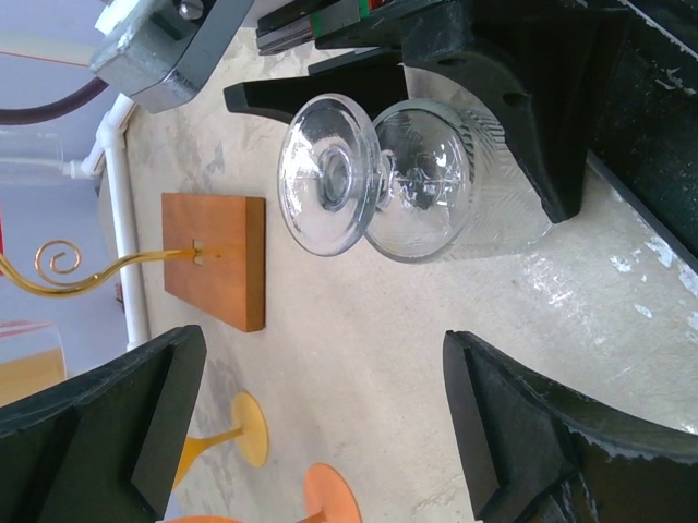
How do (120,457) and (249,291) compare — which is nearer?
(120,457)

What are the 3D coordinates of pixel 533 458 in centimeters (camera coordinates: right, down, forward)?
(3.3, 3.5, 8.2)

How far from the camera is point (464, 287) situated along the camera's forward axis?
0.255 m

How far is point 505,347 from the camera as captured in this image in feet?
0.779

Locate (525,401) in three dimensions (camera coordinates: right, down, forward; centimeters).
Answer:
(3.3, 2.6, 8.8)

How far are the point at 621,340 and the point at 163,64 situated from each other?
19.8 cm

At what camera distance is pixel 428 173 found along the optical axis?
0.549ft

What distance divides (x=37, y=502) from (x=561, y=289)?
0.206 meters

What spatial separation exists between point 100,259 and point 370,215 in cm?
84.9

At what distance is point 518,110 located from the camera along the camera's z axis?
154 millimetres

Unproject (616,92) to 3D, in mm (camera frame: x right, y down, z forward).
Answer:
(117, -74, 203)

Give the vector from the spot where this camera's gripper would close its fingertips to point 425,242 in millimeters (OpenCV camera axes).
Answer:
(37, -33, 28)

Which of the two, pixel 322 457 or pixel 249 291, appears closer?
pixel 322 457

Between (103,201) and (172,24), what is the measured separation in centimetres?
84.4

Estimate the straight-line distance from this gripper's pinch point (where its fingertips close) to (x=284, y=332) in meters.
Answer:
0.259

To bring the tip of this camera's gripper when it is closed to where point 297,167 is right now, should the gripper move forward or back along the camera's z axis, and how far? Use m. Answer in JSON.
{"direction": "forward", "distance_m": 0.022}

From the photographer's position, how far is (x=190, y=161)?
532 millimetres

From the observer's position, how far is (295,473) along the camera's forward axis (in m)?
0.399

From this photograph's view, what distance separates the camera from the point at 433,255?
0.181m

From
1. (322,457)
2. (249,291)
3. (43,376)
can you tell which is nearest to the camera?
(43,376)

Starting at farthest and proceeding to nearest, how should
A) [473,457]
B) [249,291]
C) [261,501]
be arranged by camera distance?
[261,501] > [249,291] > [473,457]

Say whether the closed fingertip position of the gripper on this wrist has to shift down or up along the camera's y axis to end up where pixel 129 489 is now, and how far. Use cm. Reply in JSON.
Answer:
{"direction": "down", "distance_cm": 2.3}

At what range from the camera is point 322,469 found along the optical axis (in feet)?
1.196

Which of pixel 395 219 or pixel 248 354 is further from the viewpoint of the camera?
pixel 248 354

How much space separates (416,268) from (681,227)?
5.26 inches

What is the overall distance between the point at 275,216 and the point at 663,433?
352mm

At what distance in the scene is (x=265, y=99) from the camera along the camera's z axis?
20.2 centimetres
